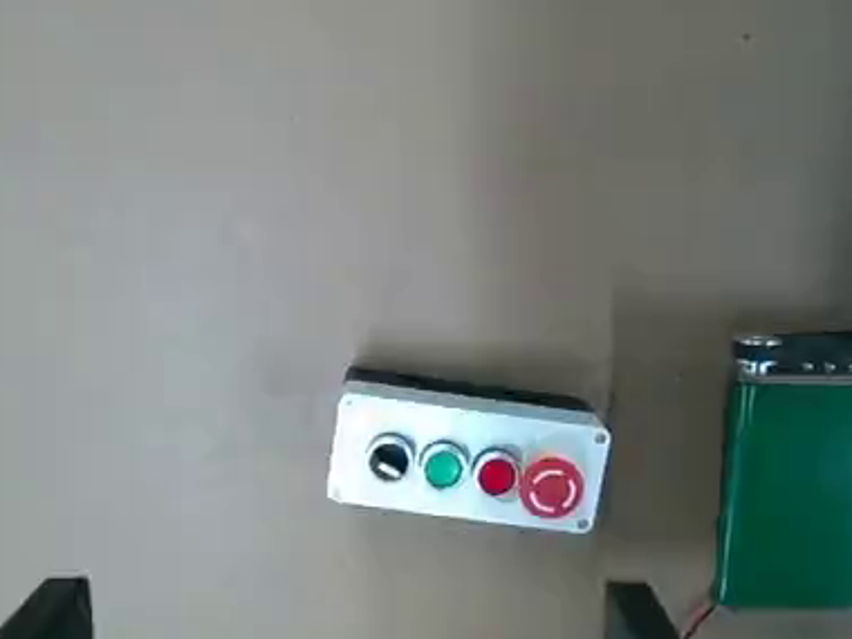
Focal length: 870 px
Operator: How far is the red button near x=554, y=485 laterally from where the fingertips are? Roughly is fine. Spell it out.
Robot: Right by nine centimetres
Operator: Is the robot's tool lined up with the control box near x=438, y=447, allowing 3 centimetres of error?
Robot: No
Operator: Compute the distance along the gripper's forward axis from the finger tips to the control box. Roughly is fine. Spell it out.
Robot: Thirty-seven centimetres
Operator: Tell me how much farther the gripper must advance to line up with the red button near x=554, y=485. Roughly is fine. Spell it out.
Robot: Thirty-six centimetres
